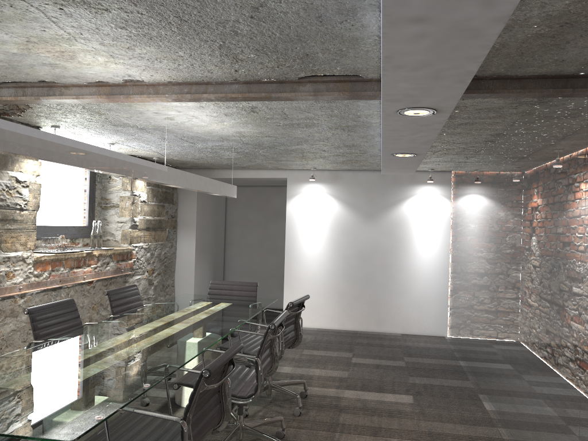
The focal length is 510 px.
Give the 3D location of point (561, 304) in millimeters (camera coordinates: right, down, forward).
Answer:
(1311, 412, 2492)

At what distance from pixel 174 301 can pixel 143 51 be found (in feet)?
8.33

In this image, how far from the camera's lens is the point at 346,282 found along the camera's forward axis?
22.4 feet

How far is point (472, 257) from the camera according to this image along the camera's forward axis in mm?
4969

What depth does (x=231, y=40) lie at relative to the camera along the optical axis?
211cm

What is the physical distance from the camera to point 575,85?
7.86 ft

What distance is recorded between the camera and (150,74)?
8.67 feet

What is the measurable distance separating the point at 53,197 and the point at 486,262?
417 cm

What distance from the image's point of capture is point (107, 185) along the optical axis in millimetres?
5960

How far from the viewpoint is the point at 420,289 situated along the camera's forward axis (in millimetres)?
6673

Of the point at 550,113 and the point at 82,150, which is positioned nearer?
the point at 82,150

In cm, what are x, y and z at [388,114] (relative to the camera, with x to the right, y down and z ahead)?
(52, -58, 278)

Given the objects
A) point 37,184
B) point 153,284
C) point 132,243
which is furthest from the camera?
point 153,284

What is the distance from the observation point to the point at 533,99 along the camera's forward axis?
2.91 metres

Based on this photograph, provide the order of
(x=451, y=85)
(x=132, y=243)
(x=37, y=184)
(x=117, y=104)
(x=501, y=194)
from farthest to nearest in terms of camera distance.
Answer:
(x=132, y=243)
(x=37, y=184)
(x=501, y=194)
(x=117, y=104)
(x=451, y=85)

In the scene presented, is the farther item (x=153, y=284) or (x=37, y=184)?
(x=153, y=284)

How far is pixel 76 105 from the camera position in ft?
11.3

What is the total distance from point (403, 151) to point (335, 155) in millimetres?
1410

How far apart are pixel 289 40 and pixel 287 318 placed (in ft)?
7.48

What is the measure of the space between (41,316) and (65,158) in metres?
1.45

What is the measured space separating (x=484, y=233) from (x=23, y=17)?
374 cm

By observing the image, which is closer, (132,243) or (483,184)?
(483,184)

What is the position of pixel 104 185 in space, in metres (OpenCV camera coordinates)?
(-2.22, -0.41, 5.96)
